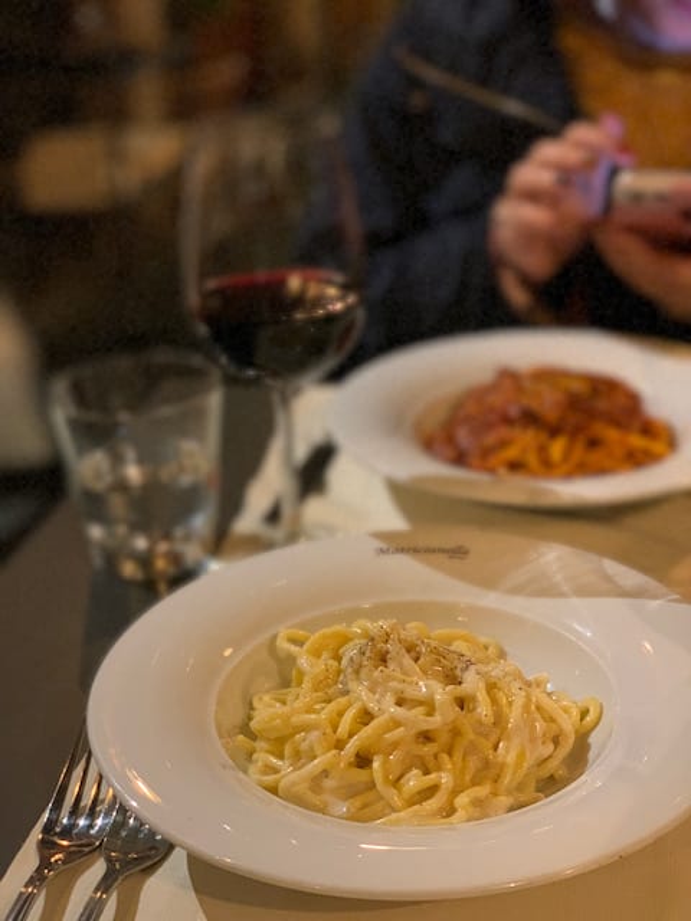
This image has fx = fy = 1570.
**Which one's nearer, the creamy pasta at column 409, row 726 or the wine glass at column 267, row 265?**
the creamy pasta

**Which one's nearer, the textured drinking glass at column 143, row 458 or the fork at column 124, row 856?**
the fork

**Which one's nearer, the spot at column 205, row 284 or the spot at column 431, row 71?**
the spot at column 205, row 284

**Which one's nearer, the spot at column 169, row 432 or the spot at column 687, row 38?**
the spot at column 169, row 432

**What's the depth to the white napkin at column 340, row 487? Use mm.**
830 millimetres

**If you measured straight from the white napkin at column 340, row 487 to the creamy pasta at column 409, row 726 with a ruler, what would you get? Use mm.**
266 millimetres

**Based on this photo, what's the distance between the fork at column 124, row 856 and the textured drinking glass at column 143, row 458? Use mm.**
267 millimetres

